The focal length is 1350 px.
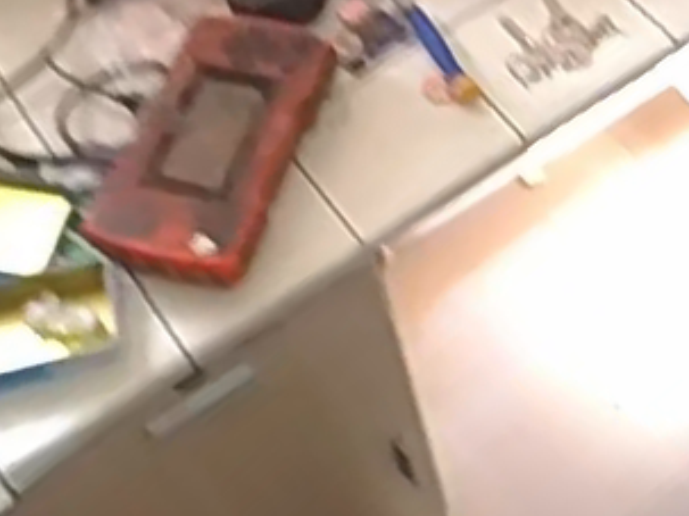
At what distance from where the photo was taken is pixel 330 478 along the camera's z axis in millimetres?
1096

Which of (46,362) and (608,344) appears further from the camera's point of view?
(608,344)

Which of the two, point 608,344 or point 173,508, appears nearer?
point 173,508

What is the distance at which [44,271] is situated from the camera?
811 mm

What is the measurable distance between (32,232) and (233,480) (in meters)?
0.271

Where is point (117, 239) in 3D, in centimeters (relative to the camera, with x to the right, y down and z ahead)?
(-12.7, -1.0, 77.8)

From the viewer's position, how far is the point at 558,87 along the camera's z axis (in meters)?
0.827

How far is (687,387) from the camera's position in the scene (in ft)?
4.723

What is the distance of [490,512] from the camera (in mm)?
1399

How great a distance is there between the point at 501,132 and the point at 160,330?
0.235m

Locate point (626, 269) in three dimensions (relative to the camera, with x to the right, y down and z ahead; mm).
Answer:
(304, 12, 1432)

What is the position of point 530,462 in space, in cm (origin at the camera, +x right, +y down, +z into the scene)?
(19.7, 21.5, 141.0)

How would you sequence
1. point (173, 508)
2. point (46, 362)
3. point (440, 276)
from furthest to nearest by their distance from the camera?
point (440, 276) → point (173, 508) → point (46, 362)

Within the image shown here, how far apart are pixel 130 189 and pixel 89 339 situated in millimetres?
90

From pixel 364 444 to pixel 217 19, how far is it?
0.397m

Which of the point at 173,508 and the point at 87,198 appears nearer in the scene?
the point at 87,198

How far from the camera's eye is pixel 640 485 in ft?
4.695

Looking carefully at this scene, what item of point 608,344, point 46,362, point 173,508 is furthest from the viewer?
point 608,344

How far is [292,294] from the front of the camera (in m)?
0.803

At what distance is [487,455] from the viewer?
54.95 inches

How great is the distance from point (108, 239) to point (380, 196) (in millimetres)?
160

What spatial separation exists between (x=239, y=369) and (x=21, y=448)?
154 mm

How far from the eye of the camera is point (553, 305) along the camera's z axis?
1413 millimetres
